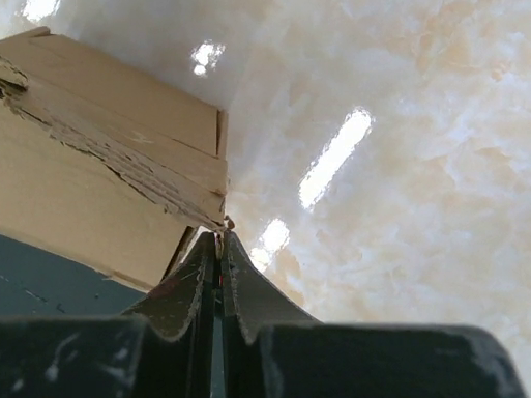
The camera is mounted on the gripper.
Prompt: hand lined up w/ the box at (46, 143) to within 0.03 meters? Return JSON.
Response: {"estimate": false}

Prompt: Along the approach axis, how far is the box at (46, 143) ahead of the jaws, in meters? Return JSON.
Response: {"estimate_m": 0.027}

